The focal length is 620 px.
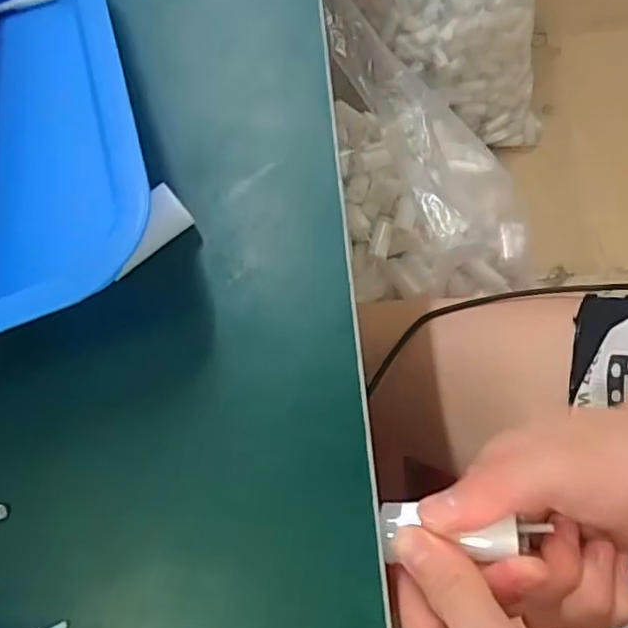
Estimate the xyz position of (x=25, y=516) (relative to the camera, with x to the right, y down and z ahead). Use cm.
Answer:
(-10.6, 7.4, 23.5)

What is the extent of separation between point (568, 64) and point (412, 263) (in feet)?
2.51

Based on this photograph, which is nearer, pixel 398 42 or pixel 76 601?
pixel 76 601

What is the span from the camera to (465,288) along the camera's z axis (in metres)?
0.66

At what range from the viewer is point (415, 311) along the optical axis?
0.50m

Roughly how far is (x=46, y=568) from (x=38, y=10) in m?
0.26

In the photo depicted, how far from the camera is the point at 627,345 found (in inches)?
15.13

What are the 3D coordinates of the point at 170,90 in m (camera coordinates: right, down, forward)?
(-0.066, -0.104, 0.286)

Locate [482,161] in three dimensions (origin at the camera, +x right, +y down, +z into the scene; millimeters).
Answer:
(189, -171, 681)

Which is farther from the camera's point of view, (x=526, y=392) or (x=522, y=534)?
(x=526, y=392)

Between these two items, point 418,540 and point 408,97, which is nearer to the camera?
point 418,540

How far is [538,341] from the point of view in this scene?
1.453ft

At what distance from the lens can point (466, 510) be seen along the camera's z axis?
0.21m

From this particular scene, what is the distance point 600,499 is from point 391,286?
1.385ft

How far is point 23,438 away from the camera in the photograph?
0.792 ft

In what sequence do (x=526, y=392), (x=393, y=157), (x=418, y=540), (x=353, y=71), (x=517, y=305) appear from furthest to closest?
(x=393, y=157) > (x=353, y=71) > (x=517, y=305) > (x=526, y=392) > (x=418, y=540)

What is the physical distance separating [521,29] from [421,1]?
6.07 inches

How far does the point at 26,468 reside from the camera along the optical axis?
0.24 metres

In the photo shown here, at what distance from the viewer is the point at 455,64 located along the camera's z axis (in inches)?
34.86

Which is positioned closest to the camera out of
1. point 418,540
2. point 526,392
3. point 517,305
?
point 418,540

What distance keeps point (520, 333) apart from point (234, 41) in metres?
0.28

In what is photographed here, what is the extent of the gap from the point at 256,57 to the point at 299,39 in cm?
2.2

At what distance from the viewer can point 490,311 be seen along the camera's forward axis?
47.2 centimetres
